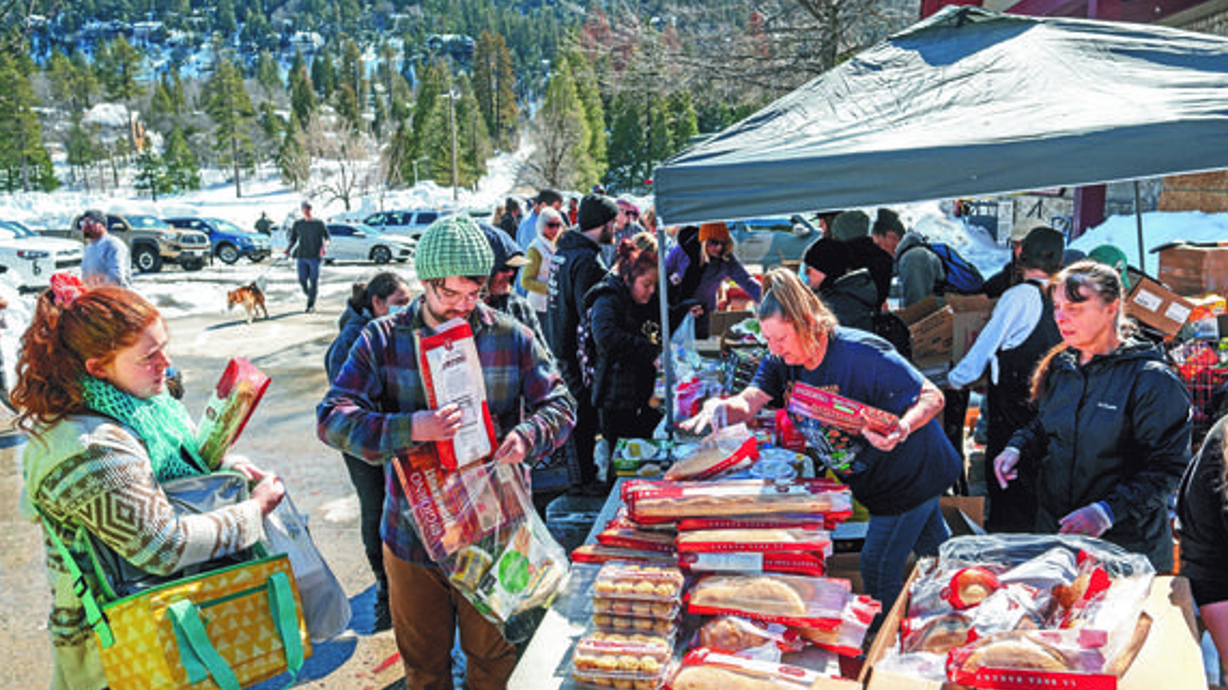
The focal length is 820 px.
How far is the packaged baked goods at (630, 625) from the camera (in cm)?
236.3
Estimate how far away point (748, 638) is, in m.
2.27
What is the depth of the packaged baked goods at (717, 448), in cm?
292.4
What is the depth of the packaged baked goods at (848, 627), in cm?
230.7
